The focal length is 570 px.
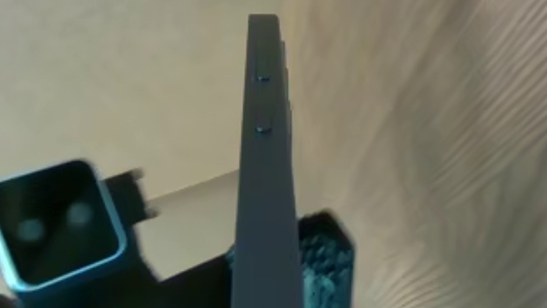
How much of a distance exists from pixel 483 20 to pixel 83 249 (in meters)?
0.23

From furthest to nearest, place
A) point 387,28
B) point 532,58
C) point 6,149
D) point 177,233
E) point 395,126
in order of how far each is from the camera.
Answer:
point 177,233, point 6,149, point 395,126, point 387,28, point 532,58

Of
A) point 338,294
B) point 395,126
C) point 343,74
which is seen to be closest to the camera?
point 338,294

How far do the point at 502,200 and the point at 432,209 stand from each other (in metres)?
0.08

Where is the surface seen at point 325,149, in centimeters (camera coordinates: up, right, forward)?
(0.4, 5.2, 56.3)

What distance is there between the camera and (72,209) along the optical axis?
21.8 cm

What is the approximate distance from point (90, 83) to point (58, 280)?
1.198ft

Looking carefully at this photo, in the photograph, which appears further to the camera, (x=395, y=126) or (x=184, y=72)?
(x=184, y=72)

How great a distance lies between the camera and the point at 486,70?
31.2cm

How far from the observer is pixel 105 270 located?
210mm

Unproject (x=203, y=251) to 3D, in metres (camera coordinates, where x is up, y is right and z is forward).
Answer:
(-0.151, -0.108, 0.876)

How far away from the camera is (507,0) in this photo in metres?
0.28

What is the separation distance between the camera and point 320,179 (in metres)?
0.61

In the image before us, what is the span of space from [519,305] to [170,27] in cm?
36.3

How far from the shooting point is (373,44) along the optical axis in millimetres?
413

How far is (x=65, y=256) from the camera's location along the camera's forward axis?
210 mm

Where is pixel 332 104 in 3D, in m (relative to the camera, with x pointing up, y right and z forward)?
(0.044, 0.053, 0.512)

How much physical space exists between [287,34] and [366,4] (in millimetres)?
158

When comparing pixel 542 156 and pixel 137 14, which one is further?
pixel 137 14

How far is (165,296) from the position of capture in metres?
0.21

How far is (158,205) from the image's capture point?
2.914 ft

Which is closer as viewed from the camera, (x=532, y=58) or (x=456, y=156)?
(x=532, y=58)

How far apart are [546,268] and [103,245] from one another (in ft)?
0.81
